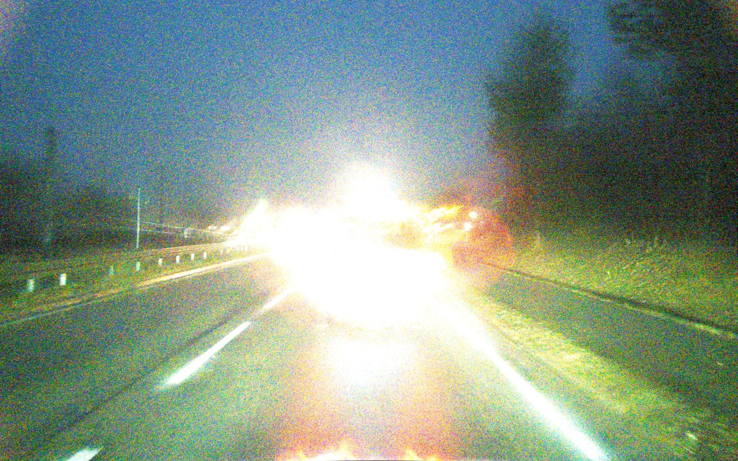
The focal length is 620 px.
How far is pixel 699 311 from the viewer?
12.1 metres

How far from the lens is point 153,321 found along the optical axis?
10.0 metres

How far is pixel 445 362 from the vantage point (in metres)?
7.40

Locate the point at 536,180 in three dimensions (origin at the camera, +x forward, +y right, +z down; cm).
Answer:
(2934, 765, -208)

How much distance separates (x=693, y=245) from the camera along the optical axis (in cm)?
1614

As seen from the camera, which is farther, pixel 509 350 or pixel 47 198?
pixel 47 198

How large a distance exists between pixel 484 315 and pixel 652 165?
15178 millimetres

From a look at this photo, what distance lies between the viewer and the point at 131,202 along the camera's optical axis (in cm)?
1877

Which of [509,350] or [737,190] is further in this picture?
[737,190]

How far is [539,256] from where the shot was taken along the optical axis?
2580cm

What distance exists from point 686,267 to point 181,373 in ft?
42.7

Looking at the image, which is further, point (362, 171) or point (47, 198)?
point (47, 198)

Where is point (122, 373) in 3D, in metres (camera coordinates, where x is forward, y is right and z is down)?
(6.74, -2.75, 1.52)

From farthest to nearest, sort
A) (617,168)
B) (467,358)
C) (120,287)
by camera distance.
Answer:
1. (617,168)
2. (120,287)
3. (467,358)

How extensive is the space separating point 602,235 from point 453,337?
15.5m

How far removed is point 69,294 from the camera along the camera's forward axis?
1239cm

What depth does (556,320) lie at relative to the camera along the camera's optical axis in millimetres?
9909

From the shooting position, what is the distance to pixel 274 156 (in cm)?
727

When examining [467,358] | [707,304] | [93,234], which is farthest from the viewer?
[93,234]

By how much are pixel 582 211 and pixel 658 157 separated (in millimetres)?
6334

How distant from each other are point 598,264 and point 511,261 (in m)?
8.69

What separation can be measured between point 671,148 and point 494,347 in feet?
38.8

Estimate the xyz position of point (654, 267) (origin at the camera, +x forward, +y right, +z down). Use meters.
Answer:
(16.49, 7.42, 1.04)
